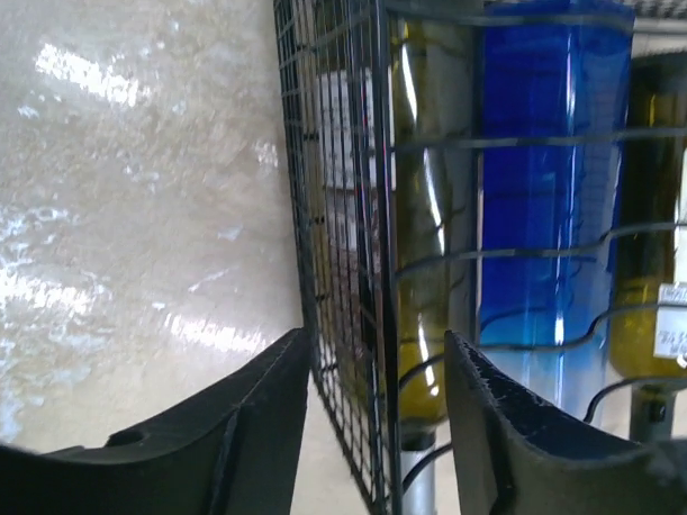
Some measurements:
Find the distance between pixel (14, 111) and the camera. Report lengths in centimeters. 22 centimeters
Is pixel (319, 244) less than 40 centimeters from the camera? yes
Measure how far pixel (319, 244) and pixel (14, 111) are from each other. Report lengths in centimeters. 14 centimeters
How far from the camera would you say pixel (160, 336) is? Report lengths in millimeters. 261 millimeters
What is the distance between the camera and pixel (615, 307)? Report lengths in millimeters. 274 millimeters
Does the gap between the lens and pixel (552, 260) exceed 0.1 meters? yes
